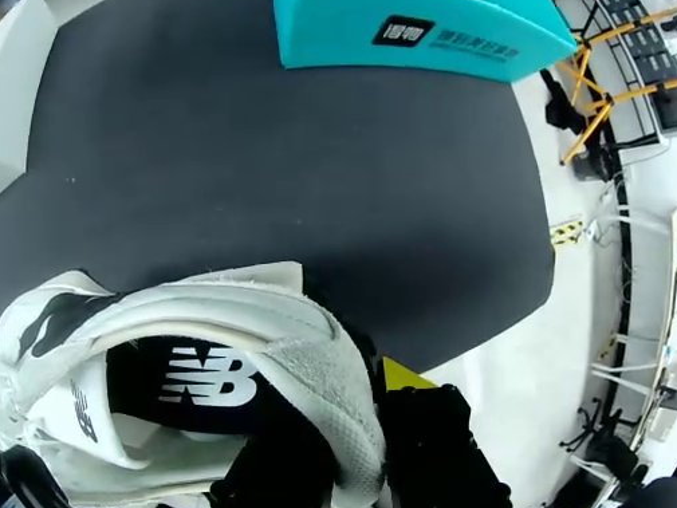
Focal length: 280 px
farther from camera (the point at (197,93) vs the point at (583,292)) - The point at (583,292).
the point at (539,74) depth value - 138.5 centimeters.
the point at (543,260) depth estimate - 39.5 centimeters.
the point at (385,295) depth estimate - 32.4 centimeters.
depth order the point at (481,43) vs the point at (578,343) - farther - The point at (578,343).
estimated 3D distance, the point at (539,74) to the point at (583,292) - 170.8 centimeters.
